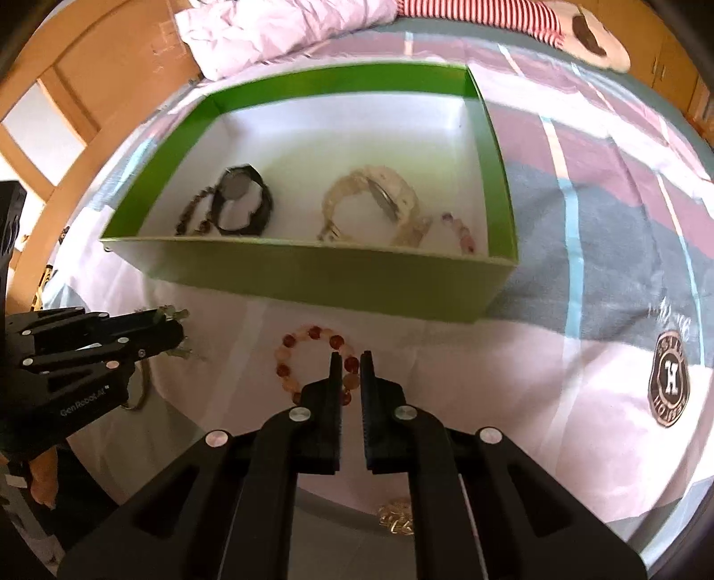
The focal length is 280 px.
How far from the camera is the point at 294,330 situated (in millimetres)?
168

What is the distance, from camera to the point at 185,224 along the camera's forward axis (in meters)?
0.22

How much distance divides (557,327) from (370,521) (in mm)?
162

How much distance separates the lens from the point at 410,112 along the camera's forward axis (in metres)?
0.22

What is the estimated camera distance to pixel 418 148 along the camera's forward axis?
0.22m

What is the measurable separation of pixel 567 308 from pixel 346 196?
18.2 cm

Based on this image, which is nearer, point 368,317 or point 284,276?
point 284,276

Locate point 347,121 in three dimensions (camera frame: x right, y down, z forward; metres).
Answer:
(-0.006, -0.175, 0.247)

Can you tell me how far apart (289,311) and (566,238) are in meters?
0.21

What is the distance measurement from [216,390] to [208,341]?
36 mm

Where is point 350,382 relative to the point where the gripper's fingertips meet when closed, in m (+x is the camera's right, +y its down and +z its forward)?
(-0.003, 0.016, 0.021)

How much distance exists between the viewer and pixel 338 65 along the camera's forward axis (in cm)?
18.9

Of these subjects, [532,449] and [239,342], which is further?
[239,342]

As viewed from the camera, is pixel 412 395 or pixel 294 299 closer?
pixel 412 395

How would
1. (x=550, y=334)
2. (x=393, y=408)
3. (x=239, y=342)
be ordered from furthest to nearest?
(x=239, y=342), (x=550, y=334), (x=393, y=408)

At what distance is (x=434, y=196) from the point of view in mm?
193

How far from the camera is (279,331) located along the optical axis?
0.557 feet

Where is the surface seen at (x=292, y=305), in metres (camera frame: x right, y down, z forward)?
(-0.039, 0.010, 0.175)

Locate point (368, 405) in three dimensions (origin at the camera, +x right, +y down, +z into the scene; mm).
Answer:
(5, 38, 85)

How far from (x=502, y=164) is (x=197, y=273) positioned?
0.19 m

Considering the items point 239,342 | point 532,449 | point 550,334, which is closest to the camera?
point 532,449

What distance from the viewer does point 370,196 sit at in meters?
0.20

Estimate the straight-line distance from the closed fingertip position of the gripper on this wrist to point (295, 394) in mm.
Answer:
49

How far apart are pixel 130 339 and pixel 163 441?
9.7 cm

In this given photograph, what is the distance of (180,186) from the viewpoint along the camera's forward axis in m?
0.23

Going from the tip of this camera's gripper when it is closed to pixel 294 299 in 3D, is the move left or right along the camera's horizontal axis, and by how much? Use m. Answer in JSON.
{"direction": "left", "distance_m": 0.038}

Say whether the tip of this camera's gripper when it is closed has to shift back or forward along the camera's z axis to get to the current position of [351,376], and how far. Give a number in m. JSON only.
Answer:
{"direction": "forward", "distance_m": 0.022}
